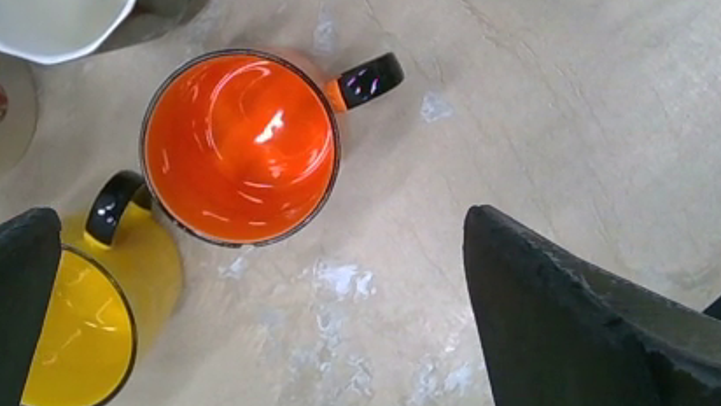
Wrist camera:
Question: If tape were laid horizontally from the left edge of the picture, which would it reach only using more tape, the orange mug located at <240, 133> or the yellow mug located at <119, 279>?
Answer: The orange mug.

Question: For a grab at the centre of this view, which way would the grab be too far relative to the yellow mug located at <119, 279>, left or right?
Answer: Right.

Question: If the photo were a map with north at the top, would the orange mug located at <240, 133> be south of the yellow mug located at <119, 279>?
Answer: No.

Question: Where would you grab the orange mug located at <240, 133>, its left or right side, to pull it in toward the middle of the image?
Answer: Right.

